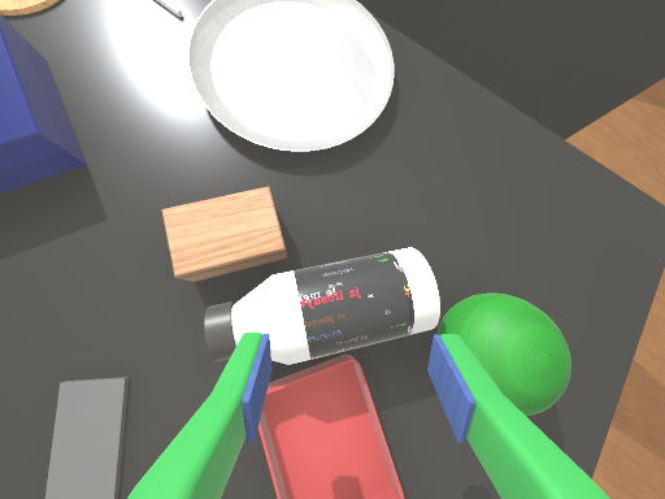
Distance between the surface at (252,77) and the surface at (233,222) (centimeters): 13cm
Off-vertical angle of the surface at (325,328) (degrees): 70 deg
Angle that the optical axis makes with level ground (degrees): 77 deg
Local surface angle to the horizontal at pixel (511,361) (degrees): 24 deg
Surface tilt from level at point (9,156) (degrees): 90 deg
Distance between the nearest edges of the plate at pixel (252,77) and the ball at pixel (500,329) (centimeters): 13cm
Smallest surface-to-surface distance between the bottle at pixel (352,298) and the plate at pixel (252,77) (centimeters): 8cm
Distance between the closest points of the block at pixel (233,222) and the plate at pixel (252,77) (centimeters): 4cm
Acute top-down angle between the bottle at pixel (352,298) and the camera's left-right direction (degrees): 12 deg
